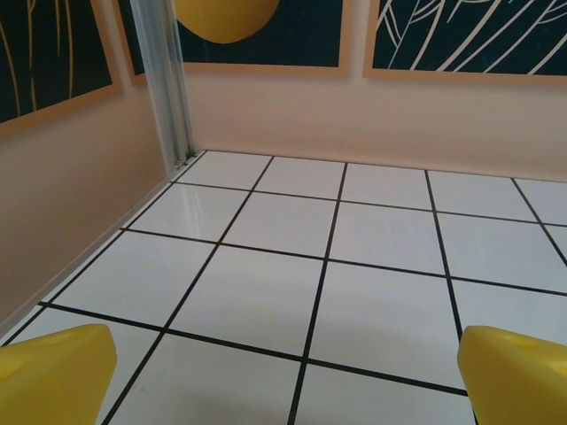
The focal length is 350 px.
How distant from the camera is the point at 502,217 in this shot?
0.357m

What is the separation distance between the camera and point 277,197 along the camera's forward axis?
15.72 inches

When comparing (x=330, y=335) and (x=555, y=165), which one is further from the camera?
(x=555, y=165)

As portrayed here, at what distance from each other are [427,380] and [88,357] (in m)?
0.199

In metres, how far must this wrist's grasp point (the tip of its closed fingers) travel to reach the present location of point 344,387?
0.140

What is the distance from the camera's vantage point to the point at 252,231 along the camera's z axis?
1.136 feet

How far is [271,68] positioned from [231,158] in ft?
0.433

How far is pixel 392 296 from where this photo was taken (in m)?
0.271

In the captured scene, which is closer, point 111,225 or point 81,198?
point 81,198

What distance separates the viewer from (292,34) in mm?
438

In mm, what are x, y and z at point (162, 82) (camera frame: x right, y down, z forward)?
(-161, -178, 472)

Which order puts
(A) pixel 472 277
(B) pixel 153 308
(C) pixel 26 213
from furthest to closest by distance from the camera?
(C) pixel 26 213, (A) pixel 472 277, (B) pixel 153 308

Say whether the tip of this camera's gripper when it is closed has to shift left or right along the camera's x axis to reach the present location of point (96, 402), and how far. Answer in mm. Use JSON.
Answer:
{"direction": "left", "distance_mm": 48}

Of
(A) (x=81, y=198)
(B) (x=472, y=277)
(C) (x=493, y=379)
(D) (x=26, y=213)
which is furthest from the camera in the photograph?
(A) (x=81, y=198)

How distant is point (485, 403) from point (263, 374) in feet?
0.516

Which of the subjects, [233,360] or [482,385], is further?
[233,360]

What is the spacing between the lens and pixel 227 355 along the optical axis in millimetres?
230

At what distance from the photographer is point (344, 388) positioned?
20.9 centimetres

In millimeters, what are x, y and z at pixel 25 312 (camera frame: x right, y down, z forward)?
(-194, 74, 262)

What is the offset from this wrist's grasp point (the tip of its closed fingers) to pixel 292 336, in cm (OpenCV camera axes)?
(0.6, 5.0, 14.8)

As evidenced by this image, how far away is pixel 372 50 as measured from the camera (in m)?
0.425

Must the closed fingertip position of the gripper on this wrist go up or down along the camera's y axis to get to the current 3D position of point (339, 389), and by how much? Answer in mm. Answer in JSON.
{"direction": "down", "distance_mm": 71}

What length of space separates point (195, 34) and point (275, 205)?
26.8 centimetres

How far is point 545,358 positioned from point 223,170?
41.9 centimetres

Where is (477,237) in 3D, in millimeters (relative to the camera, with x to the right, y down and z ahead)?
(186, 22, 330)

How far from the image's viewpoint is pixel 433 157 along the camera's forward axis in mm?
470

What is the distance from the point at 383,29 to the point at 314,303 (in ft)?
1.098
